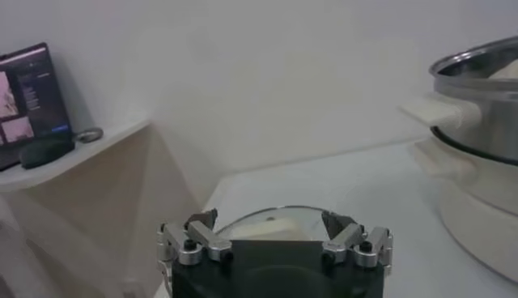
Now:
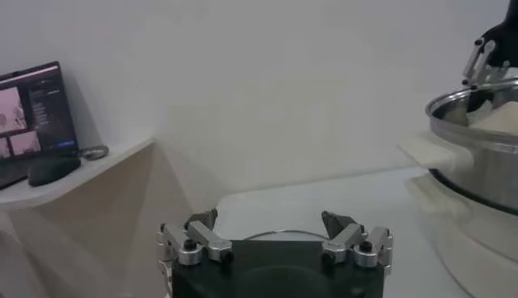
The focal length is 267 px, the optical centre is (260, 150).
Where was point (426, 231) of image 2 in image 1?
[429, 200]
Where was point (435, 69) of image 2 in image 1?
[437, 36]
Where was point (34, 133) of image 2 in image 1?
[26, 118]
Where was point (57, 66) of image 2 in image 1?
[45, 48]
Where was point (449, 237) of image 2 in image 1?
[453, 201]
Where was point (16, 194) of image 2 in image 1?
[8, 176]
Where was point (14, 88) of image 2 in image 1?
[3, 73]
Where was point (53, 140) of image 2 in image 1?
[46, 125]
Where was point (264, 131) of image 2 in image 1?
[261, 109]
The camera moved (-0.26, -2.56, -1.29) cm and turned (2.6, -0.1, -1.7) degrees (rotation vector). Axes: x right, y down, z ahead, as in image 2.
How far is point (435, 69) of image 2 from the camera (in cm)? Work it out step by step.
Same point in image 1: (437, 36)
Lens distortion: small
With the camera's turn undone = (437, 36) rotated by (-2.6, 0.1, 1.7) degrees = (438, 55)
Shift in y = 55 - 69 = -14 px
Pixels from centre = 55 - 150 = -95 px
Depth = (focal length * move down - pixels from centre * move ahead) / shift = (267 * (-2.56) - (-95) * (-1.29)) / (-14) = (-683.52 - 122.55) / (-14) = -806.07 / (-14) = 57.6 cm
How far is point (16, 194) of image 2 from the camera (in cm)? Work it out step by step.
Same point in image 1: (8, 176)
Lens distortion: small
With the camera's turn undone = (8, 176) rotated by (-2.6, 0.1, 1.7) degrees = (7, 181)
Shift in y = 181 - 194 = -13 px
Pixels from centre = 181 - 150 = 31 px
Depth = (focal length * move down - pixels from centre * move ahead) / shift = (267 * (-2.56) - 31 * (-1.29)) / (-13) = (-683.52 - (-39.99)) / (-13) = -643.53 / (-13) = 49.5 cm
